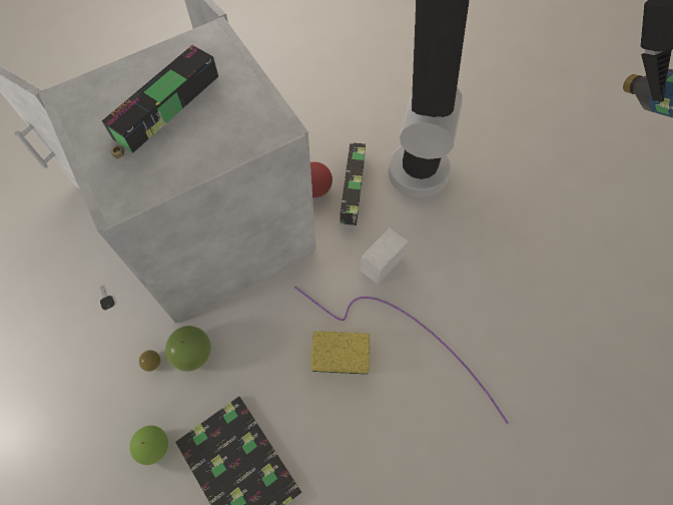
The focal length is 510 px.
Distance from the ball at column 149, row 361 to the box at column 353, row 183, in centimeters?
Answer:
Approximately 53.8 cm
Tell me the distance between pixel column 393, row 150 and the book at column 236, row 460. Measure in centimeters.
Answer:
Approximately 73.5 cm
Compare the depth of the ball at column 149, row 361 and the box at column 353, row 183. Which is farther?
Answer:
The box
From the camera, how far is the book at column 236, row 460, in centimeters?
Answer:
Approximately 86.6 cm
Pixel column 125, row 46: more than 300 cm from the lens or not? Return a boolean.
Answer:
False
Under 100 cm from the camera, pixel column 191, row 39? Return a boolean.
Answer:
True
